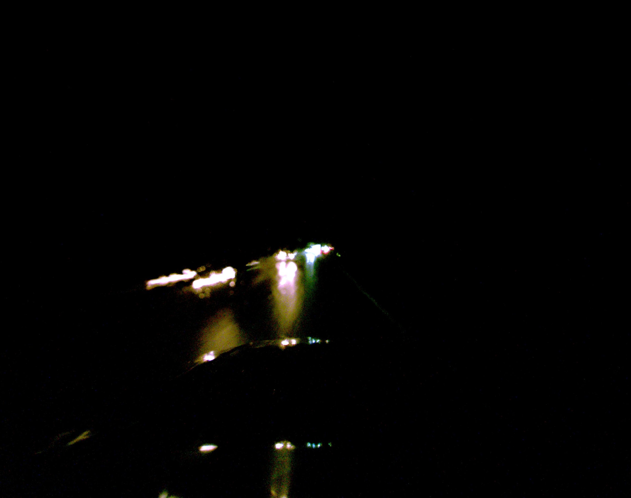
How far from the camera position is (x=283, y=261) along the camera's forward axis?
29503 mm

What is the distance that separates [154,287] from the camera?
9.87 m

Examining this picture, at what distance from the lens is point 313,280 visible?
1127cm

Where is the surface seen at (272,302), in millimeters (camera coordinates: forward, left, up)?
(6765, 1366, -1561)

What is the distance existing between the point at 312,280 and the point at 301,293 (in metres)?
3.39

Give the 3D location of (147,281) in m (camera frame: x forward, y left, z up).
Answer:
(11.44, 8.34, -1.63)

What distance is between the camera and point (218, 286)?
7956 mm

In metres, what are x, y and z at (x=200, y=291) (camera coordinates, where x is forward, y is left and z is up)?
(7.79, 3.93, -1.42)

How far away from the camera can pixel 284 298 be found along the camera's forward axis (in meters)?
7.28

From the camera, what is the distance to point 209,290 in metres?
7.83

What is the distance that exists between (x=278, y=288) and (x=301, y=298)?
6.50 feet

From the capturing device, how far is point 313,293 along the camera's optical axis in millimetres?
8061

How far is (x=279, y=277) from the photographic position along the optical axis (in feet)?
41.2

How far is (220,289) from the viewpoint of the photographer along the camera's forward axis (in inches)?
311
